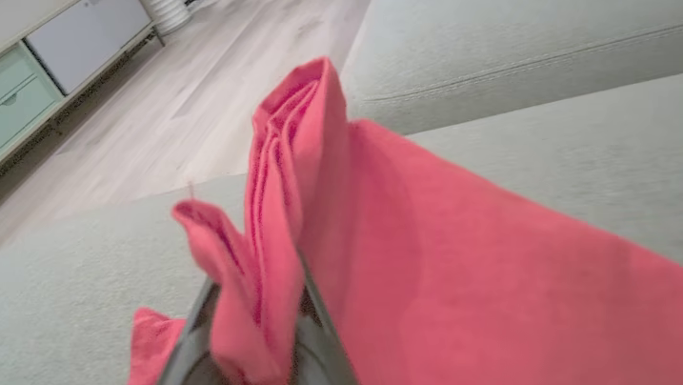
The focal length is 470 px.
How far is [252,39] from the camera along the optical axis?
2.155 meters

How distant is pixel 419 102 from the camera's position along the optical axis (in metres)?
0.494

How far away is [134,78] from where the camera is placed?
2.570 meters

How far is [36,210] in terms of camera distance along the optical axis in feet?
5.186

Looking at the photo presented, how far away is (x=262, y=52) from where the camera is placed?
1.964 metres

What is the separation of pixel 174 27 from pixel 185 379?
3.444 metres

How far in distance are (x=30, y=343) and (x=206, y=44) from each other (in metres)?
2.419

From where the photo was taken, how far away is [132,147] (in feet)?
5.510

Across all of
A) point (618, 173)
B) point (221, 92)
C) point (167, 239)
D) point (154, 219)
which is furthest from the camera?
point (221, 92)

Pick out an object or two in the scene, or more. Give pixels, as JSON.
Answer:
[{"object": "red cloth", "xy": [500, 334]}]

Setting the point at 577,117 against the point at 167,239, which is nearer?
the point at 577,117

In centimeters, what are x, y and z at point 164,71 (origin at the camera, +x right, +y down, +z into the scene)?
(-93.0, -64.1, 239.2)

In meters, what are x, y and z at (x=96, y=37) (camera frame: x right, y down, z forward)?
(-1.305, -0.841, 2.372)

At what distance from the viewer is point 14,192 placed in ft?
6.042

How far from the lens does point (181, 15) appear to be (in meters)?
3.142

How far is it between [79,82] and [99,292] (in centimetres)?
231.2

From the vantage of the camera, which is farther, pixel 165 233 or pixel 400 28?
pixel 400 28

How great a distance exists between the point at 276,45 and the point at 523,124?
1.771 m
